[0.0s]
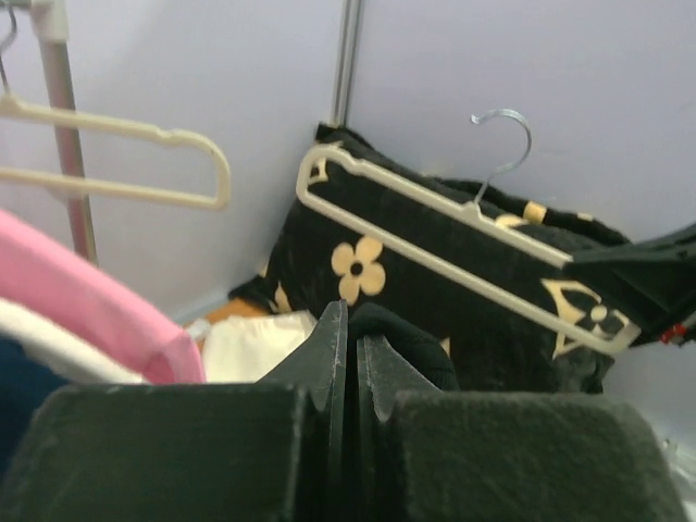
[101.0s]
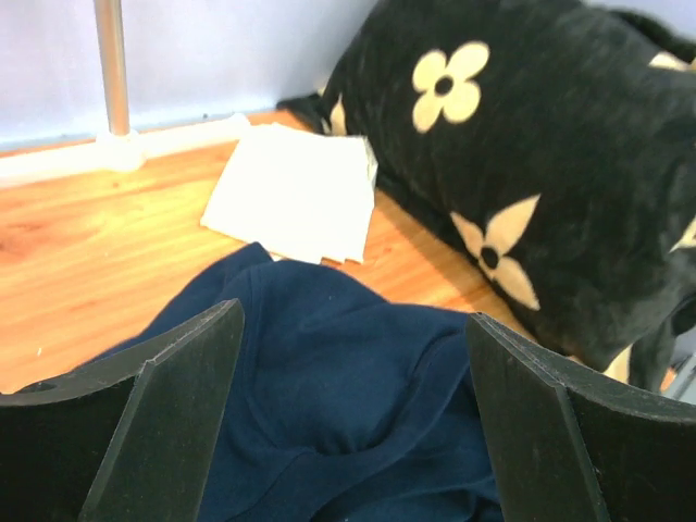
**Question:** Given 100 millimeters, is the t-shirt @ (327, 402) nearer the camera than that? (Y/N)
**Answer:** N

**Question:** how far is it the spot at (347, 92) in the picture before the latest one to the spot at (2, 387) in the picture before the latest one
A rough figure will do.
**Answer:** 820 millimeters

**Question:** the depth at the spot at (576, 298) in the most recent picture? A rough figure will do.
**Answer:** 471 millimeters

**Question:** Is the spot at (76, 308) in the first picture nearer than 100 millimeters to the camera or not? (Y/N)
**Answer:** N

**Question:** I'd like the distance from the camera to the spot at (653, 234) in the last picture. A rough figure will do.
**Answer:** 417 millimeters

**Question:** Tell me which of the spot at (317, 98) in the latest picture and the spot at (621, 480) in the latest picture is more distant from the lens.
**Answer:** the spot at (317, 98) in the latest picture

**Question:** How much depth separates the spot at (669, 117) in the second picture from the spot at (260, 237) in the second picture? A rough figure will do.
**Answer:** 123 millimeters

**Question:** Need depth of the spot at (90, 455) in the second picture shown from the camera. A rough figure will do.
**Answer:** 66 millimeters

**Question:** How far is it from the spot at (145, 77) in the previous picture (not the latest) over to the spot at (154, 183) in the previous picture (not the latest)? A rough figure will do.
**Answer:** 158 millimeters

